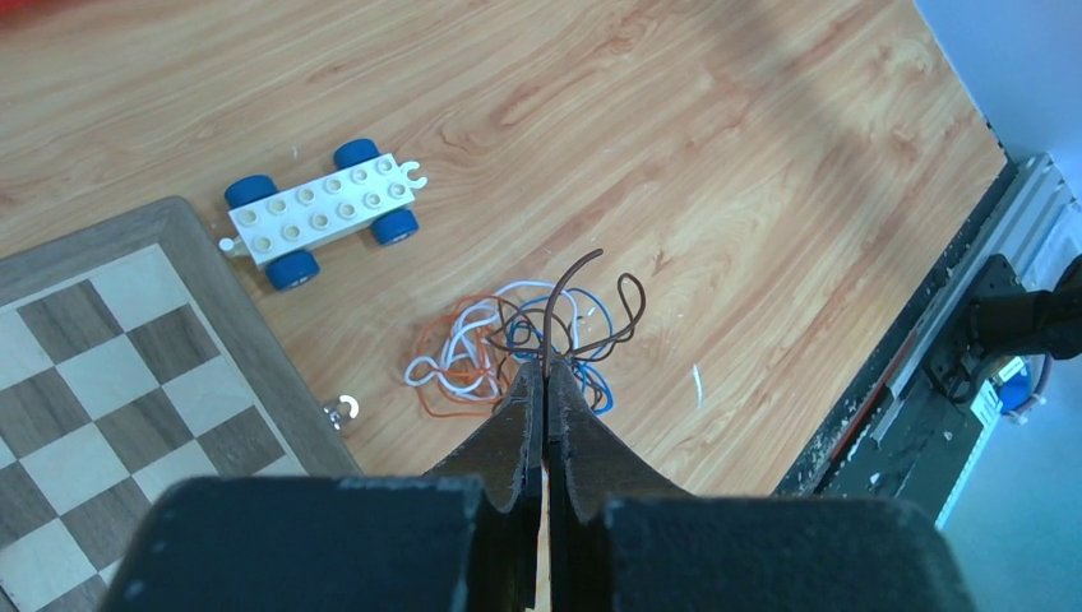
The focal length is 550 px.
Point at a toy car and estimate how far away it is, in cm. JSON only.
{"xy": [291, 219], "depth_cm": 30.1}
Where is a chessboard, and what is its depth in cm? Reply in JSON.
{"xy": [140, 398], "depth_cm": 26.4}
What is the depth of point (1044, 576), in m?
0.561
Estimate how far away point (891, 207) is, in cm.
56.1
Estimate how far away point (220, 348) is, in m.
0.282
